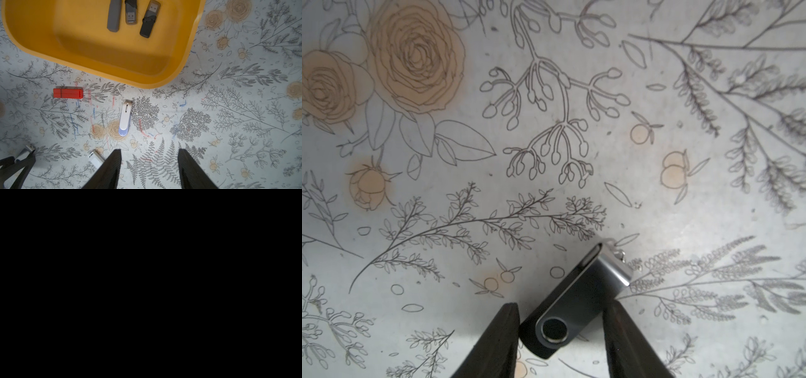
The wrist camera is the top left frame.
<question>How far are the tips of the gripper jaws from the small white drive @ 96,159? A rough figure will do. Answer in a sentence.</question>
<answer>Measured at the fingertips, my distance to the small white drive @ 96,159 is 17 cm.</answer>
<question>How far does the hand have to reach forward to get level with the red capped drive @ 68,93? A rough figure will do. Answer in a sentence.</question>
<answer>Counting only the direction the gripper points, the red capped drive @ 68,93 is ahead of the jaw tips by 12 cm.</answer>
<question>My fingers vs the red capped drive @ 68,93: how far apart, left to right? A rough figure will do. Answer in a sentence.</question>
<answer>The arm's lateral step to align the jaws with the red capped drive @ 68,93 is 16 cm to the left.</answer>
